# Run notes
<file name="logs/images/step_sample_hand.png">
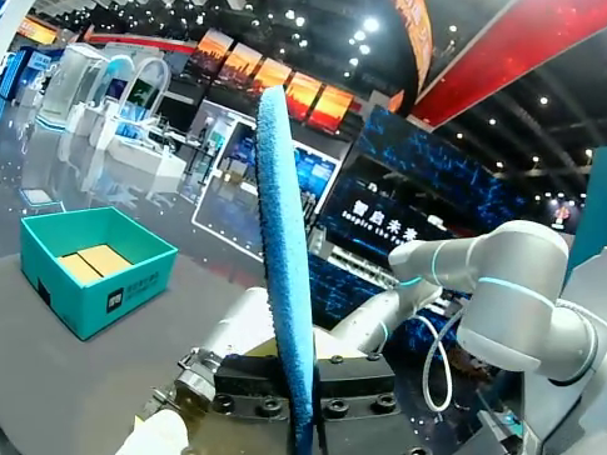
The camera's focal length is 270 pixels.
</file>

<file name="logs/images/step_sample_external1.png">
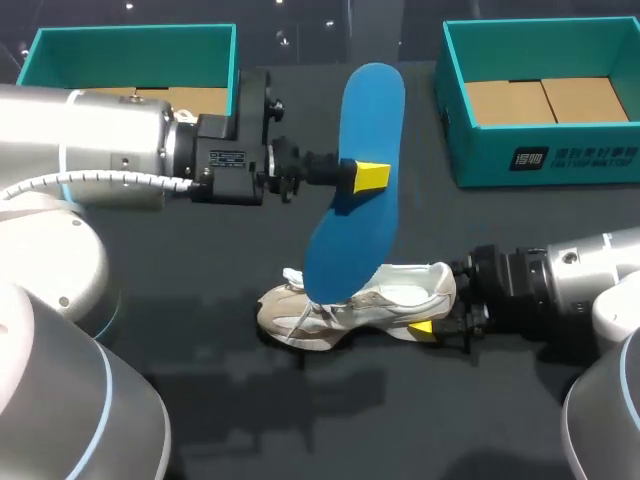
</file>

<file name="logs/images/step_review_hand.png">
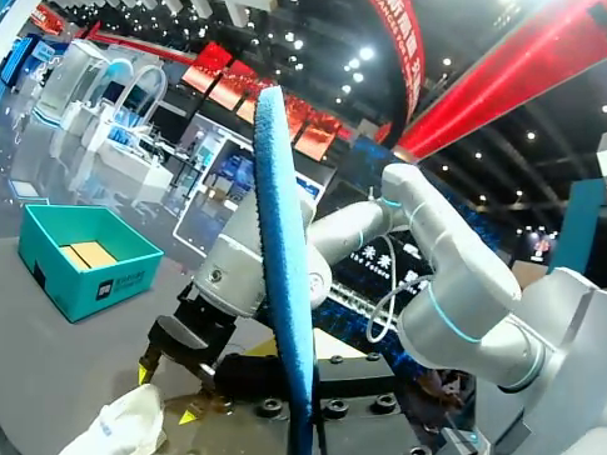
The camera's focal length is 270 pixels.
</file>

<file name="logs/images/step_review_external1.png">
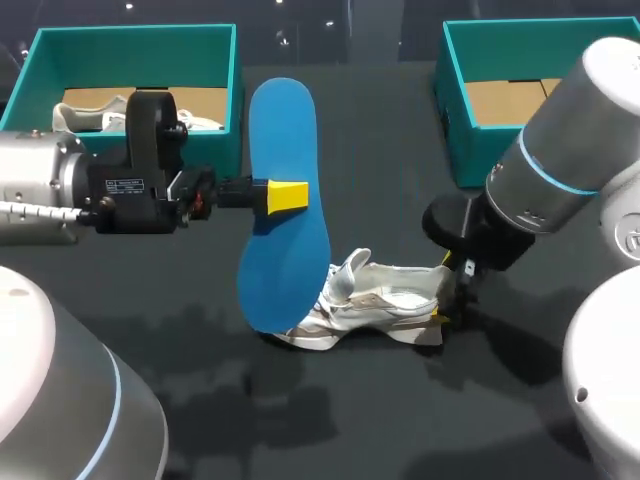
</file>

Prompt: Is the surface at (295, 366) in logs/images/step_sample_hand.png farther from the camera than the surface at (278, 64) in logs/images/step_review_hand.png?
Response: Nope

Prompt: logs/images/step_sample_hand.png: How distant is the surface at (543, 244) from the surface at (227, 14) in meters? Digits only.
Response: 6.94

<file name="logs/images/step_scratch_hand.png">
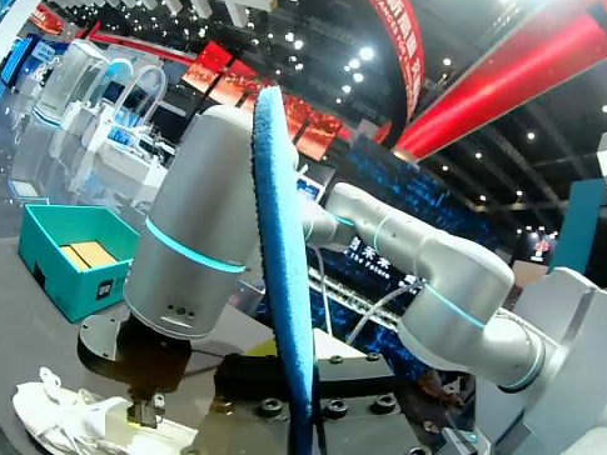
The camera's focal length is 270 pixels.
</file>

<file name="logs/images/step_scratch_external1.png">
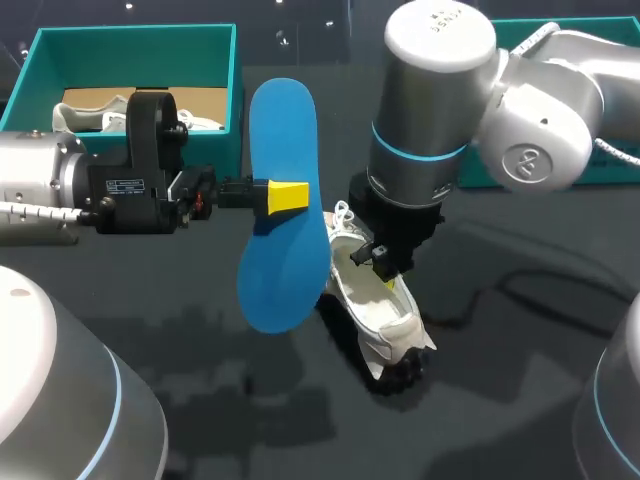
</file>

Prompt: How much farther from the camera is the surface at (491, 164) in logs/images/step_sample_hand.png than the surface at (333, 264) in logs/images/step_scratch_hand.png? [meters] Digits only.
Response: 3.46

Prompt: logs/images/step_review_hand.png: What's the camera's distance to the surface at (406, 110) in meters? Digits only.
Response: 4.98

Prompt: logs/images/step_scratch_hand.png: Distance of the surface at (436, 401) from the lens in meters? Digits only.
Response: 2.45

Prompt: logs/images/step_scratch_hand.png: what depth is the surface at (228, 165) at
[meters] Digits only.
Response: 0.17

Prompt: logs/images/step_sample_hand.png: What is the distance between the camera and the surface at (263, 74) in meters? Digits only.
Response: 5.61

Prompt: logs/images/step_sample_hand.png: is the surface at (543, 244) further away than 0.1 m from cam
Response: Yep

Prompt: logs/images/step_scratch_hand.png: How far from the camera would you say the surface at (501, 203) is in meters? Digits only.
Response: 6.29

